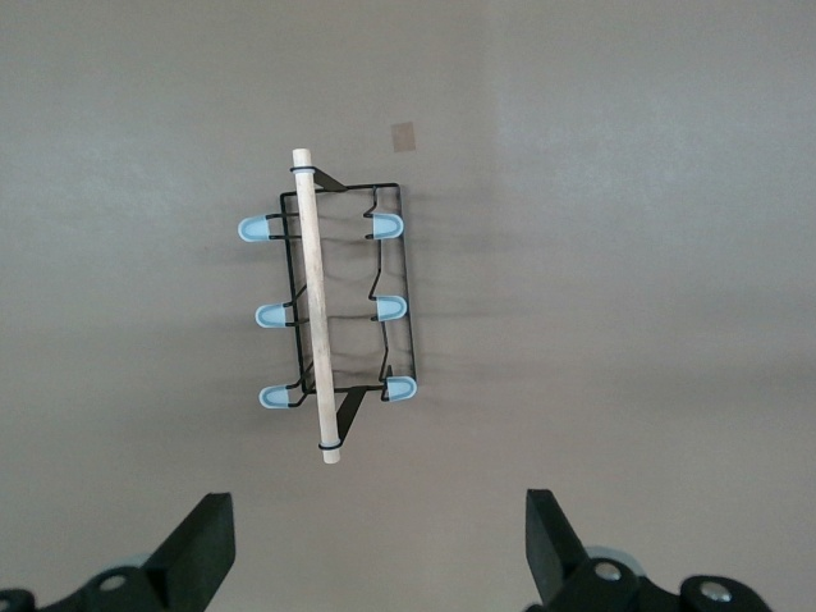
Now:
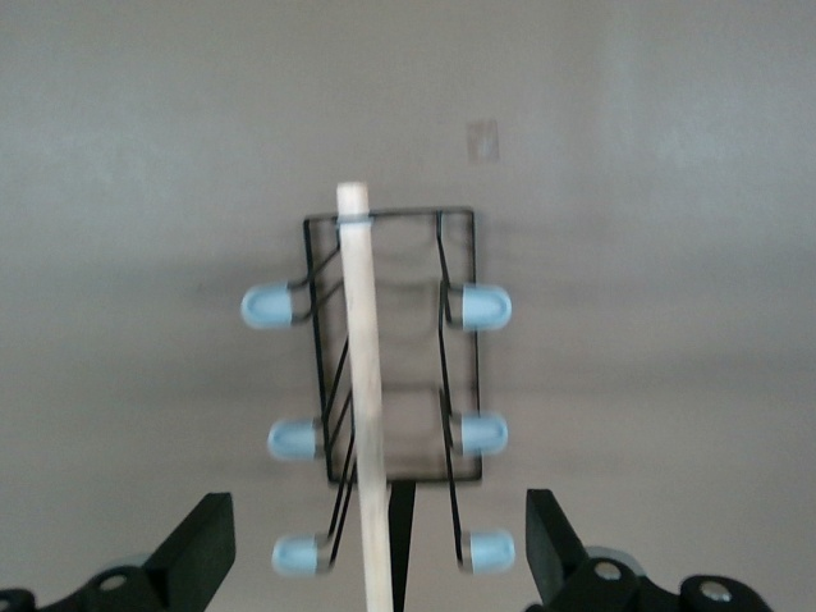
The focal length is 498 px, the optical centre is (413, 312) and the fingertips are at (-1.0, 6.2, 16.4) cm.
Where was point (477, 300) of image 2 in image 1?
[382, 221]
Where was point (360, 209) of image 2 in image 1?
[306, 163]
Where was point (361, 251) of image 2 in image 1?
[308, 188]
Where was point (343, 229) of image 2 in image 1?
[296, 175]
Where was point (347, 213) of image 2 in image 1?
[298, 165]
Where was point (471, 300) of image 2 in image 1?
[378, 222]
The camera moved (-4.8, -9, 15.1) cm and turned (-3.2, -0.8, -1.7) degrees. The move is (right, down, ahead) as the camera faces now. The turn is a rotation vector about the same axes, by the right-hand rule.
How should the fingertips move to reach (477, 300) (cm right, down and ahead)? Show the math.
In image 1: (382, 221)
Lens distortion: small
With the camera's turn undone = (382, 221) rotated by (3.2, 0.8, 1.7) degrees = (392, 191)
Parallax in y = 191 − 300 = -109 px
Pixels from centre = 191 − 312 = -121 px
Depth = (focal length × move down − pixels from centre × move ahead) ÷ parallax = (498 × (-9) − (-121) × 15.1) ÷ (-109) = (-4482 − (-1827.1)) ÷ (-109) = -2654.9 ÷ (-109) = 24.4 cm
Right of the camera = (x − centre x) × depth ÷ focal length = (477 − 413) × 24.4 ÷ 498 = 3.1 cm
Down from the camera = (y − centre y) × depth ÷ focal length = (300 − 312) × 24.4 ÷ 498 = -0.6 cm
Offset = (right, down, depth) − fingertips = (3.1, -0.6, 24.4) − (-1.0, 6.2, 16.4) = (4.1, -6.8, 8.0) cm
Between the fingers? no
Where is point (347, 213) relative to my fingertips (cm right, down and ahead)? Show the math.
In image 1: (298, 165)
Lens distortion: small
With the camera's turn undone = (298, 165) rotated by (3.2, 0.8, 1.7) degrees = (308, 131)
Parallax in y = 131 − 213 = -82 px
Pixels from centre = 131 − 312 = -181 px
Depth = (focal length × move down − pixels from centre × move ahead) ÷ parallax = (498 × (-9) − (-181) × 15.1) ÷ (-82) = (-4482 − (-2733.1)) ÷ (-82) = -1748.9 ÷ (-82) = 21.3 cm
Right of the camera = (x − centre x) × depth ÷ focal length = (347 − 413) × 21.3 ÷ 498 = -2.8 cm
Down from the camera = (y − centre y) × depth ÷ focal length = (213 − 312) × 21.3 ÷ 498 = -4.2 cm
Offset = (right, down, depth) − fingertips = (-2.8, -4.2, 21.3) − (-1.0, 6.2, 16.4) = (-1.8, -10.4, 4.9) cm
Between the fingers? no
